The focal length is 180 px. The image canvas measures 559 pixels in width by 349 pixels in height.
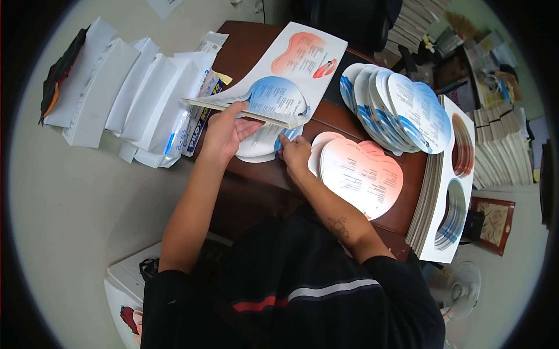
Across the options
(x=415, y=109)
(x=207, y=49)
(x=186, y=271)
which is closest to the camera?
(x=186, y=271)

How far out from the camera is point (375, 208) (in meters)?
0.501

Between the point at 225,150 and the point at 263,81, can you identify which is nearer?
the point at 225,150

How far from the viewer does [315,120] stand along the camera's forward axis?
570mm

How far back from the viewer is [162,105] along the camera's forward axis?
0.326 m

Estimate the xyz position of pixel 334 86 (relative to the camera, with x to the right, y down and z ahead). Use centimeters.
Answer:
(19.1, -36.0, 56.7)

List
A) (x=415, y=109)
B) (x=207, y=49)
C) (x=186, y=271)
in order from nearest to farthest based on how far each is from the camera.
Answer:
(x=186, y=271)
(x=415, y=109)
(x=207, y=49)

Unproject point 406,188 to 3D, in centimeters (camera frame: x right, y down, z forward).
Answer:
(49.0, 1.9, 58.2)

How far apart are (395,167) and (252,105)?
1.672ft

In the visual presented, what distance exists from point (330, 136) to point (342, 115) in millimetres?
120

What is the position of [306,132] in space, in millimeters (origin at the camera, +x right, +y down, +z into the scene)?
(79, -165, 556)

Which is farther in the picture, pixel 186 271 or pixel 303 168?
pixel 303 168

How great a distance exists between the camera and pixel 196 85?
1.307 feet

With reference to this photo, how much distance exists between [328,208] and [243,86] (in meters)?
0.448

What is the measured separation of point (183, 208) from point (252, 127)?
195mm

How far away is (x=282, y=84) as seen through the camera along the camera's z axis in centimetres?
52.4

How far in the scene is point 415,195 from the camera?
582 millimetres

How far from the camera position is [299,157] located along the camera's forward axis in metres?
0.429

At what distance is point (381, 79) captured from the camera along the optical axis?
0.385m

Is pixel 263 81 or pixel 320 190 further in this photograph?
pixel 263 81

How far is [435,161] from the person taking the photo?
52.1 cm

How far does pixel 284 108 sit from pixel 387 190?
41.4 centimetres

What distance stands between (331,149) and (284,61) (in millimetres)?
392
